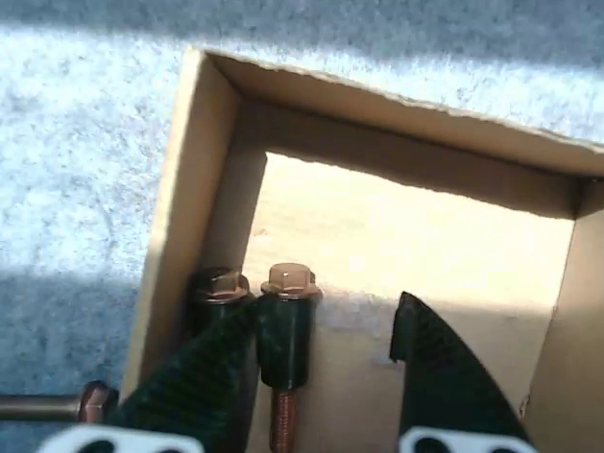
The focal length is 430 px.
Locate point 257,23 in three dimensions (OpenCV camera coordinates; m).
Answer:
(-0.016, -0.075, 0.162)

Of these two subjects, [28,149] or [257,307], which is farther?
[28,149]

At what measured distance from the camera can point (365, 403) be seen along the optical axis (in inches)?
6.92

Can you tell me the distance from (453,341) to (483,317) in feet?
0.25

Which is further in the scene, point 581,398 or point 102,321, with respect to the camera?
point 102,321

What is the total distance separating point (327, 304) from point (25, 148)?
0.13 m

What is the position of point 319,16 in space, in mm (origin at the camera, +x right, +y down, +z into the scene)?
(6, -78, 162)

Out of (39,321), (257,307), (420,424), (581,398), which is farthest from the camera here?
(39,321)

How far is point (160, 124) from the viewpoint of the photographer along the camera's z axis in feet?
0.54

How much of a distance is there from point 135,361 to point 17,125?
0.10m

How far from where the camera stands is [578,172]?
0.15 metres

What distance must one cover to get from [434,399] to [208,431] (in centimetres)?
4.3

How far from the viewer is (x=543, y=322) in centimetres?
17.3

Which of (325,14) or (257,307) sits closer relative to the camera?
(257,307)

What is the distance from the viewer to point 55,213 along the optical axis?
167 millimetres

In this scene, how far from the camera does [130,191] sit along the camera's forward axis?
167 mm

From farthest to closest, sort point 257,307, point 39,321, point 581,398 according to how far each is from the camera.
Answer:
point 39,321, point 581,398, point 257,307

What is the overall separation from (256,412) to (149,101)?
0.421 ft

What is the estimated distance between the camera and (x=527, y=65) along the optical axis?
0.543ft

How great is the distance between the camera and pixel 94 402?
163 mm

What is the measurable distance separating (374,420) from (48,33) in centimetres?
19.4

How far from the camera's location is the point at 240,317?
4.48 inches

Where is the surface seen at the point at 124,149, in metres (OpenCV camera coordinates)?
(-0.067, -0.029, 0.166)
